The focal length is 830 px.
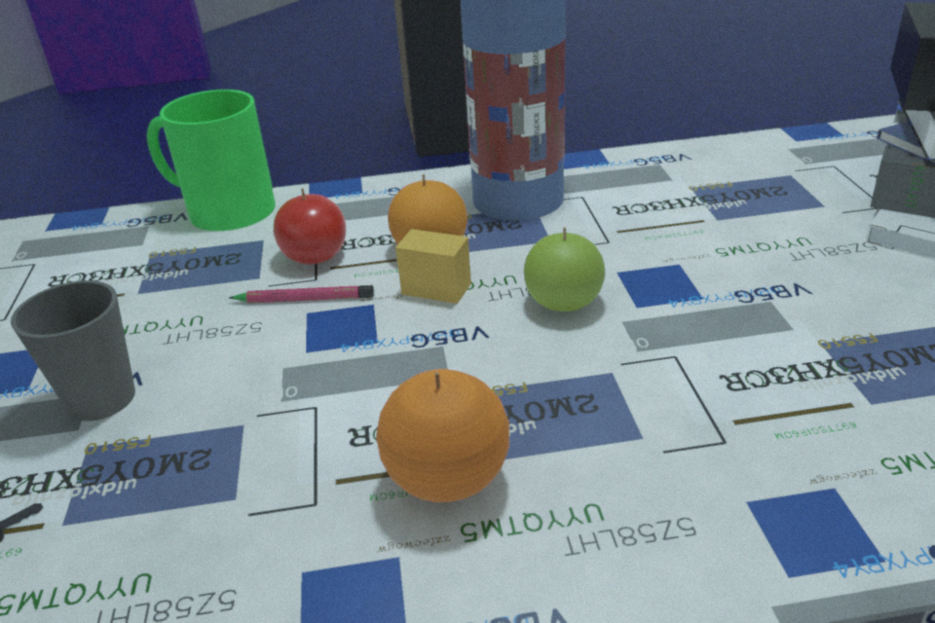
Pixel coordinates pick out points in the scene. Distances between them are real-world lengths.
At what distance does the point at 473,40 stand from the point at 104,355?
38.1cm

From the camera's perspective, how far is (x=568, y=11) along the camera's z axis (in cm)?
390.7

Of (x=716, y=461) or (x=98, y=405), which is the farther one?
(x=98, y=405)

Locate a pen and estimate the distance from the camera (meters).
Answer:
(306, 294), 0.676 meters

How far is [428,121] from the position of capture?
258.7cm

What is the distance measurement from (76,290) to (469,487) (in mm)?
313

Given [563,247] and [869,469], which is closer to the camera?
[869,469]

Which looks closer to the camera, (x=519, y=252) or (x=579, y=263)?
(x=579, y=263)

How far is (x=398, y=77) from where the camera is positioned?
328.8 cm

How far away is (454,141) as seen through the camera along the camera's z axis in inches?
103.85

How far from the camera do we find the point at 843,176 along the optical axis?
0.81 m

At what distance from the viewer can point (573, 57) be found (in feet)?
11.01

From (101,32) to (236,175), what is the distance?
2.93 m

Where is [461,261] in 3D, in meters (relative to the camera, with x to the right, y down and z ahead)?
(-0.005, -0.040, 0.657)

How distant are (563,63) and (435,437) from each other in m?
0.40

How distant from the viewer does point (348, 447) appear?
1.766 ft

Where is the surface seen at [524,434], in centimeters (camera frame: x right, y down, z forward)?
(3.7, 7.9, 53.8)

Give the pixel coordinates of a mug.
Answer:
[215, 159]

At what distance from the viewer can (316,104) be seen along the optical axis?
3.10 m
